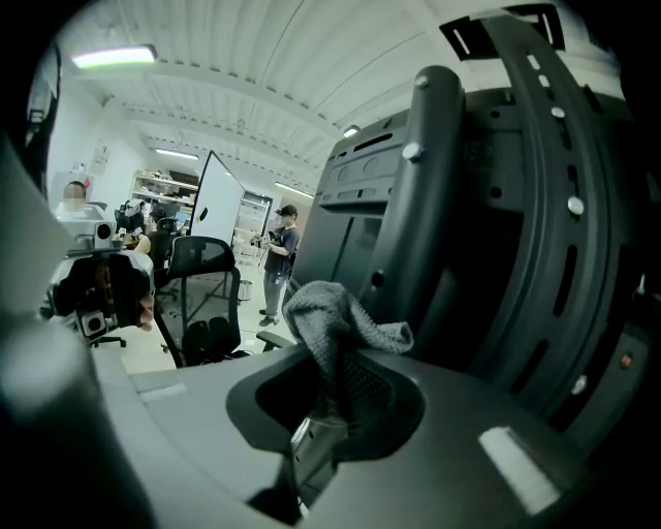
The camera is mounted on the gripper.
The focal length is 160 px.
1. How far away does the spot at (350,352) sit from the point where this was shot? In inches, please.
3.5 inches or so.
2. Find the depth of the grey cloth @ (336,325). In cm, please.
About 9.3 centimeters from the camera.
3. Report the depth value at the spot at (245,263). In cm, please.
The spot at (245,263) sits about 435.9 centimeters away.
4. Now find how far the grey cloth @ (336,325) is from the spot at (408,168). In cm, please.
They're about 11.4 centimeters apart.
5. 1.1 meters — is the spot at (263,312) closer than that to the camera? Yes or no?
No.
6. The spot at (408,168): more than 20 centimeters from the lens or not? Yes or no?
No.
